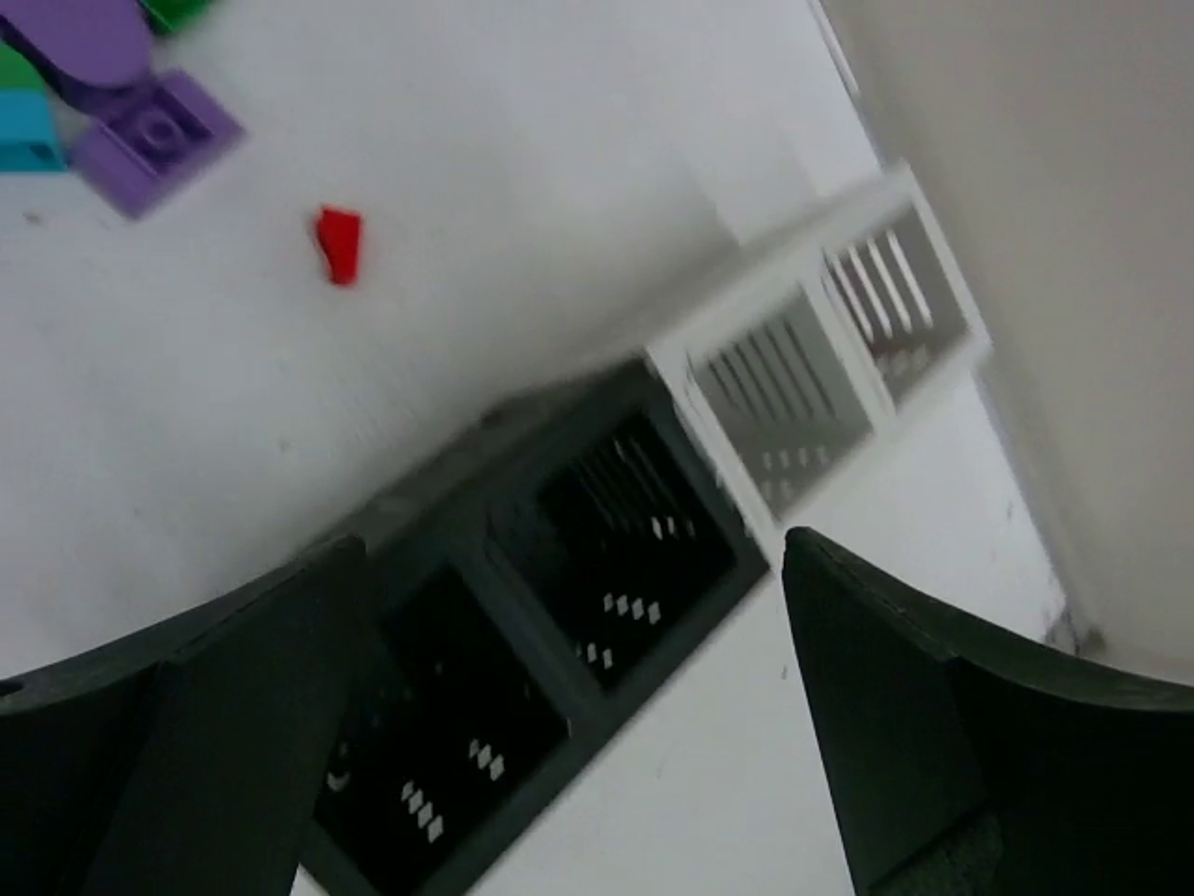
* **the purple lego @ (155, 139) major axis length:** 0.060 meters
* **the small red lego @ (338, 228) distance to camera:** 0.340 meters
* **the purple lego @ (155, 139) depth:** 0.301 meters
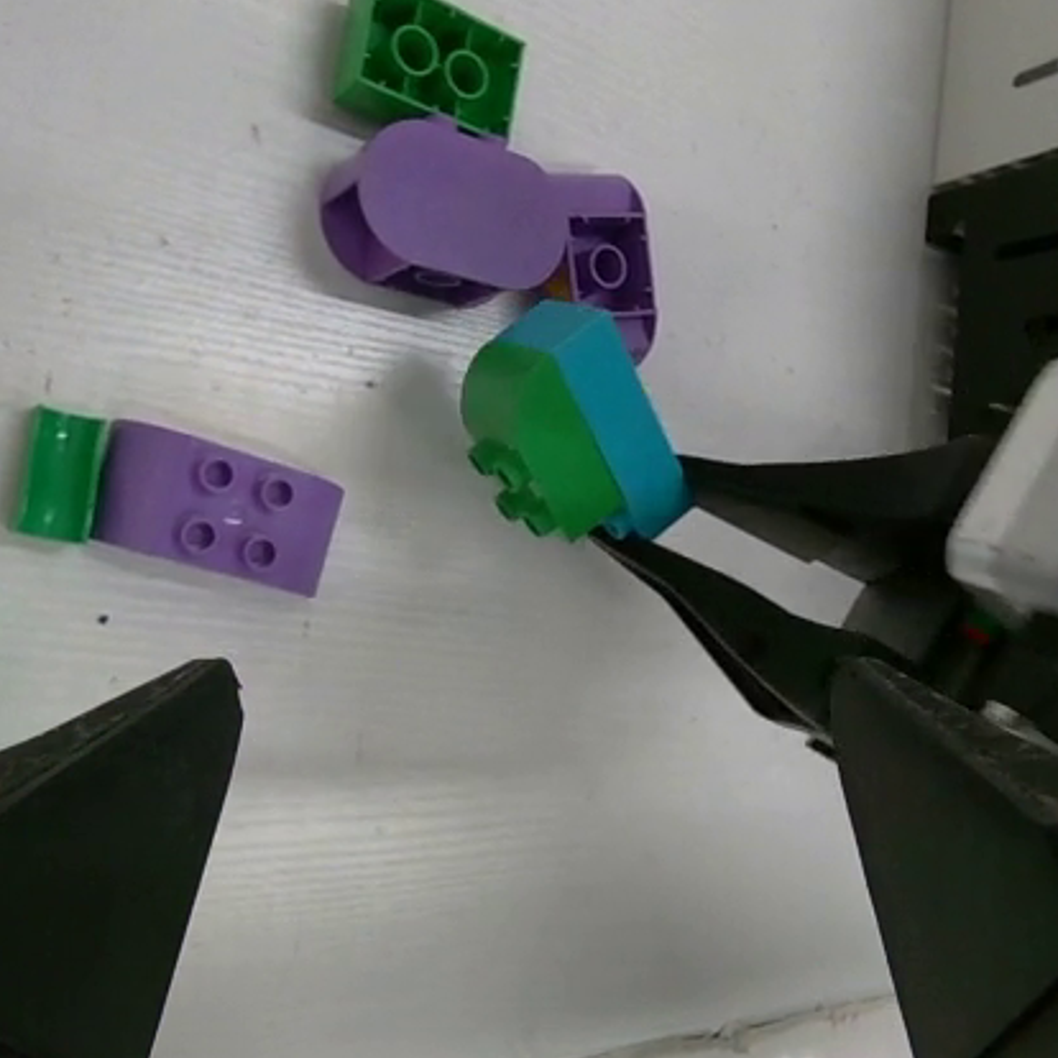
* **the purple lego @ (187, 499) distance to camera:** 0.247 meters
